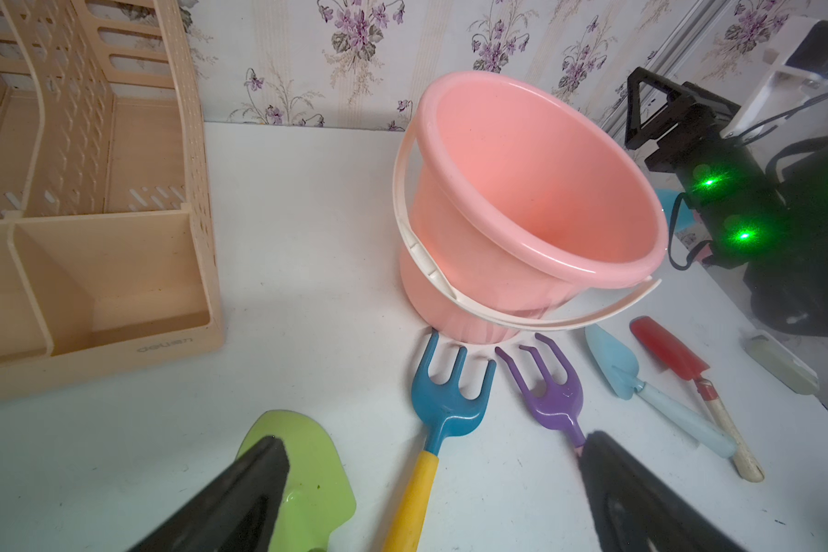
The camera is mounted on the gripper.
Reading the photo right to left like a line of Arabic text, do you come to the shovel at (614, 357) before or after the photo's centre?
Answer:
before
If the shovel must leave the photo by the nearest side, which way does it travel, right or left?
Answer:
right
